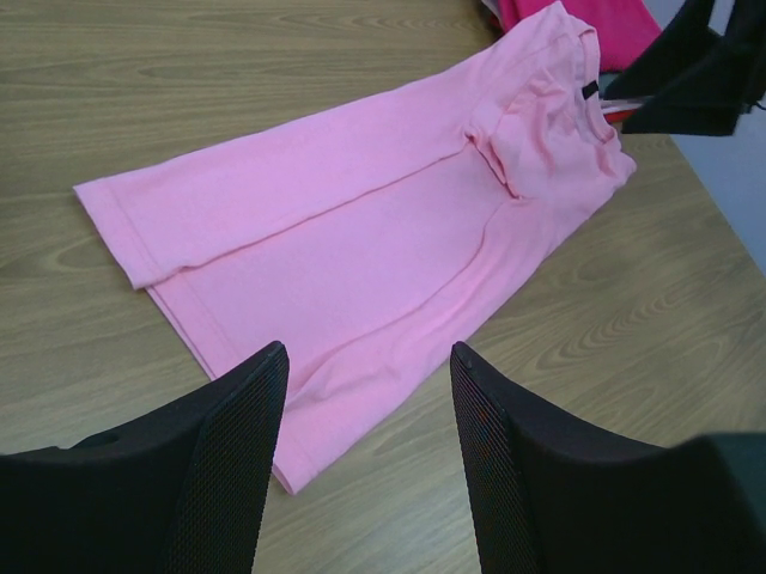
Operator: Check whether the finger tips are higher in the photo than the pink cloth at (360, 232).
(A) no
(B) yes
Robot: (A) no
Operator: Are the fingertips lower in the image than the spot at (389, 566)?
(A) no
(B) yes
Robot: (A) no
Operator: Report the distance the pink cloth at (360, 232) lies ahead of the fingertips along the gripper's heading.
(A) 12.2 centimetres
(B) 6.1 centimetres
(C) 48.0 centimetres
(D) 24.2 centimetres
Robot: (D) 24.2 centimetres
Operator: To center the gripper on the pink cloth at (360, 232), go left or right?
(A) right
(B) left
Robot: (B) left
